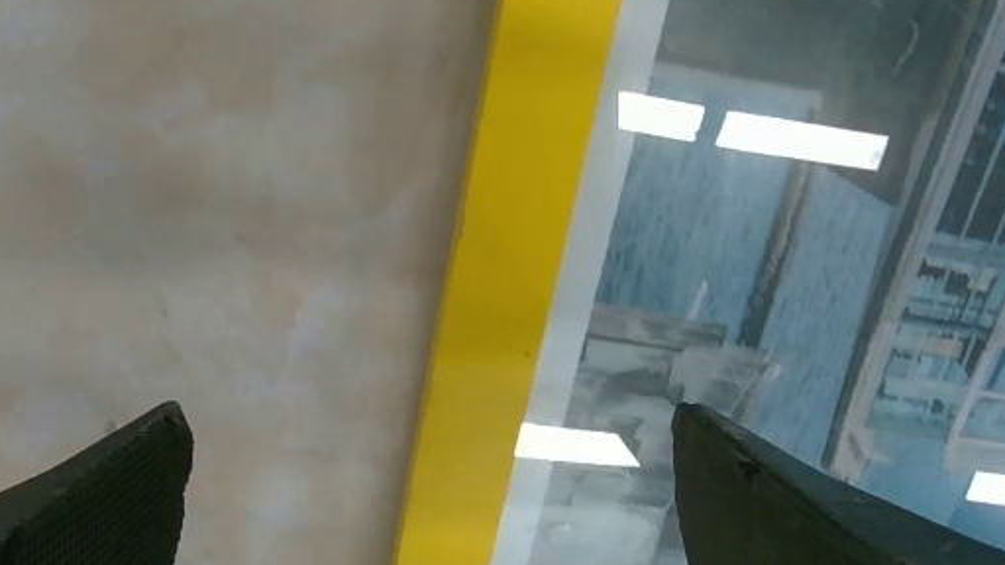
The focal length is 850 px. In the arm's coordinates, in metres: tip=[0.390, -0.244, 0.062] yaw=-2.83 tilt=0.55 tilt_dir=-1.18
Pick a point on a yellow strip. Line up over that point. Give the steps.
Yellow strip: at (513, 175)
Where the gripper would land: (438, 367)
Error right in the image: about 0.015 m
Error up in the image: about 0.039 m
Image right, in the arm's axes = (cos(yaw), sin(yaw)) = (cos(-2.83), sin(-2.83)) = (-0.952, -0.307)
Image up, in the arm's axes = (-sin(yaw), cos(yaw)) = (0.307, -0.952)
Move = error right * image right + error up * image up = 0.015 * (-0.952, -0.307) + 0.039 * (0.307, -0.952) = (-0.002, -0.042) m
New position = tip + move = (0.390, -0.244) + (-0.002, -0.042) = (0.388, -0.286) m
Distance to move = sqrt((-0.002)^2 + (-0.042)^2) = 0.042 m
Lined up before moving (within 0.02 m)? 0.042 >= 0.02, so no
